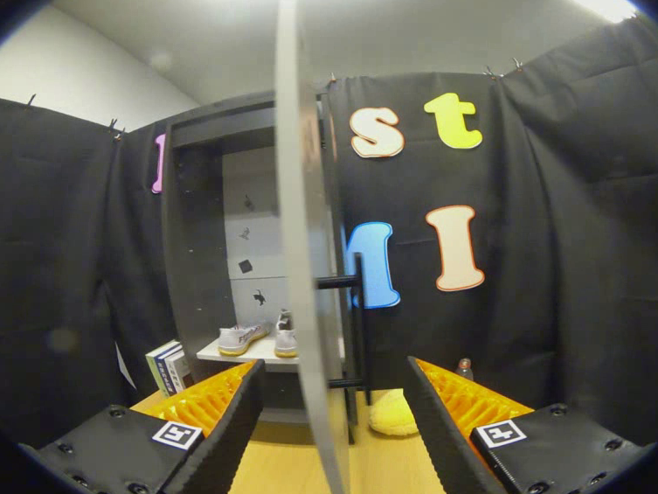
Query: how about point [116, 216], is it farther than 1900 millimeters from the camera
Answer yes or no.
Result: No.
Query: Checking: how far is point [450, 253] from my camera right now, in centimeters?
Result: 84.7 centimeters.
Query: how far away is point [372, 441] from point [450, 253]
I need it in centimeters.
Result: 66.9 centimeters.
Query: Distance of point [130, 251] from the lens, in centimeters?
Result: 90.8 centimeters.
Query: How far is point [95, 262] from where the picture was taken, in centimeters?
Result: 86.0 centimeters.
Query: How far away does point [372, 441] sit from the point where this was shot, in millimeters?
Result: 552 millimeters.
